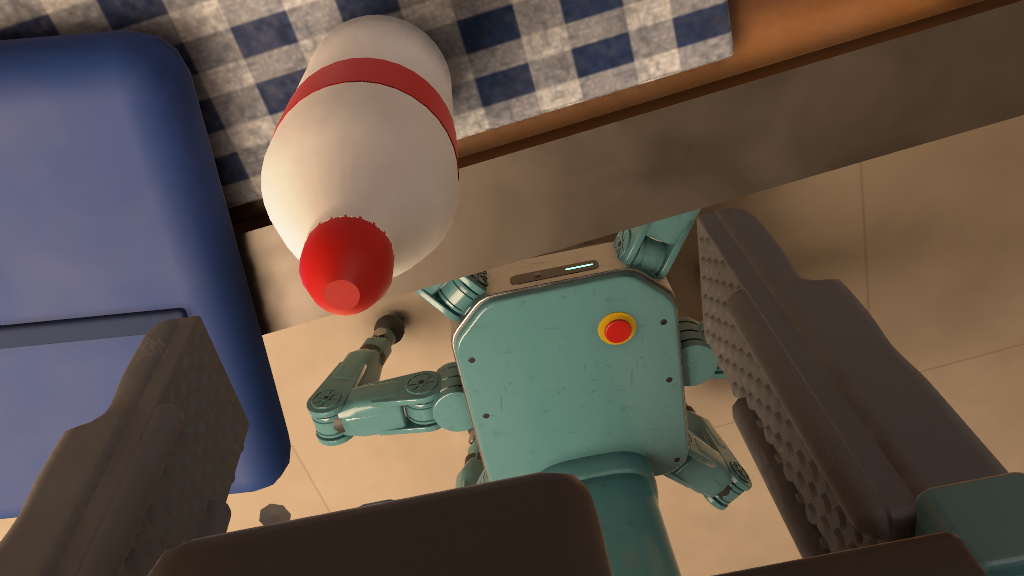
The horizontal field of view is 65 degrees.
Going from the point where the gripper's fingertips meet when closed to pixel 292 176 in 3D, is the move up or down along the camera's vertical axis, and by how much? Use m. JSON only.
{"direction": "up", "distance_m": 0.036}

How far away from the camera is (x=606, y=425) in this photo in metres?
1.063

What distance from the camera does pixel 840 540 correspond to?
10.2 centimetres

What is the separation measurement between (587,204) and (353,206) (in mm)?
168

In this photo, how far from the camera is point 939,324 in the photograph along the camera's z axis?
1.362 m

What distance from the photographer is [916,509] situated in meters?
0.086

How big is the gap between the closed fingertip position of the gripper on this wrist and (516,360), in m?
0.843

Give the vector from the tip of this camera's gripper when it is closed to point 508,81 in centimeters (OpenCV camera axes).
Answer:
(0.9, -9.0, 16.3)

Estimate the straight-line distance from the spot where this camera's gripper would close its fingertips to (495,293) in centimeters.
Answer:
80.3

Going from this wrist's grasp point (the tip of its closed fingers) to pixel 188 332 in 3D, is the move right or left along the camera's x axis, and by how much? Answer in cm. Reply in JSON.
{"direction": "left", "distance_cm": 4.9}

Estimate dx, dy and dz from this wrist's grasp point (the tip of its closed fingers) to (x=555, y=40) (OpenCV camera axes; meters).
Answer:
(0.027, -0.104, 0.157)

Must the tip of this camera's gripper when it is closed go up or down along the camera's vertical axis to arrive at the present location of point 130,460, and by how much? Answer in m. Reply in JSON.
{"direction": "down", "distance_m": 0.018}

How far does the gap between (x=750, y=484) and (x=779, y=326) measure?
1.159m

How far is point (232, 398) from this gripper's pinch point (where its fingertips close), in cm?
4.8

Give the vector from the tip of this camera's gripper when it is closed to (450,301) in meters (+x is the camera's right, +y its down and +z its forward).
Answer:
(-0.065, 0.009, 0.820)

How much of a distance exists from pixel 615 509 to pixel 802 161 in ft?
2.439

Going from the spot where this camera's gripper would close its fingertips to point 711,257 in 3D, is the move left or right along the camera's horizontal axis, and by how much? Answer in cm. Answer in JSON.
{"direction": "right", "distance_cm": 4.6}

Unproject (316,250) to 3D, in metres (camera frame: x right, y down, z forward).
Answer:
(-0.045, -0.009, 0.183)

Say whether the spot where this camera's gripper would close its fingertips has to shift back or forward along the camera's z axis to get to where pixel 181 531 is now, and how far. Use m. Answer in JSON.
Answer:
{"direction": "back", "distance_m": 0.030}

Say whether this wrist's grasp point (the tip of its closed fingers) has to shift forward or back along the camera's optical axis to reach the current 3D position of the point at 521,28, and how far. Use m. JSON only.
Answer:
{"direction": "forward", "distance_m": 0.153}
